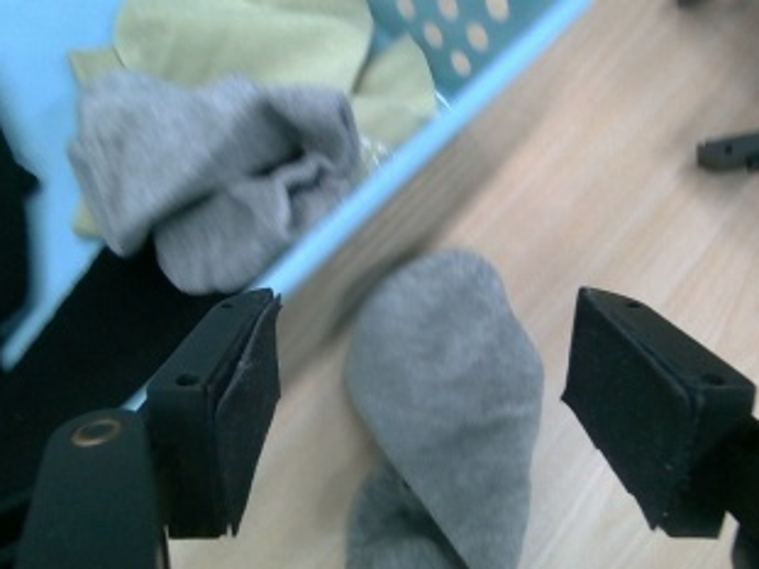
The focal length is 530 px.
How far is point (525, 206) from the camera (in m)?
0.222
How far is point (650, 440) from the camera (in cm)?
7.7
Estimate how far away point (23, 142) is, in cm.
18.2
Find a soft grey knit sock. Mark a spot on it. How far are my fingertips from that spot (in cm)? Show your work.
Where the fingertips would meet: at (418, 328), depth ≈ 11.4 cm
Soft grey knit sock: at (442, 367), depth ≈ 18.0 cm
Ahead = object depth - fingertip depth = 18.0 - 11.4 = 6.6 cm
Right of the fingertips ≈ 1.4 cm
Down from the fingertips ≈ 1.8 cm
Total distance = √(ahead² + right² + down²) = √(6.6² + 1.4² + 1.8²) = 7.0 cm
